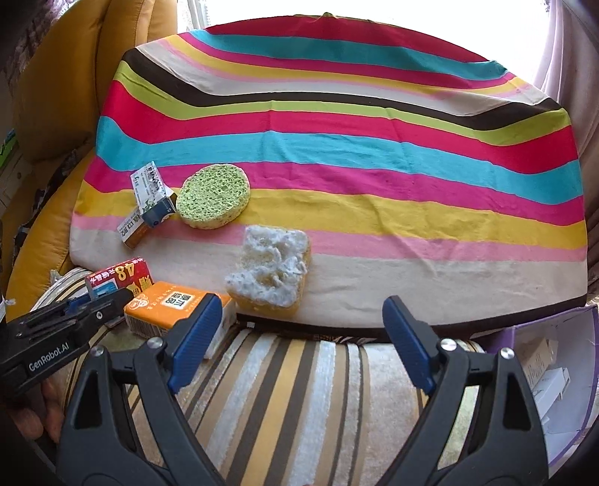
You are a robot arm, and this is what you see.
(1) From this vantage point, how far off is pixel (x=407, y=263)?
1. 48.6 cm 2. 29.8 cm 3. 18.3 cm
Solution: 3
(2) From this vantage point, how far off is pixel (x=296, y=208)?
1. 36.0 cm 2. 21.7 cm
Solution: 2
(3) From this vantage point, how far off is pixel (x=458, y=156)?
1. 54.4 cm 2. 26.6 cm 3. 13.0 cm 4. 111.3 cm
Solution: 2
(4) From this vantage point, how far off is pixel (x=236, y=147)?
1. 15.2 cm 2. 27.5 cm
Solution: 2
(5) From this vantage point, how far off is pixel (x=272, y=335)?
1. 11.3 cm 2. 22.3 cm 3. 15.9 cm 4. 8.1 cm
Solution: 3
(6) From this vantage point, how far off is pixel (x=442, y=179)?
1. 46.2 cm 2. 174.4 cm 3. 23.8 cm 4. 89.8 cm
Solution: 3
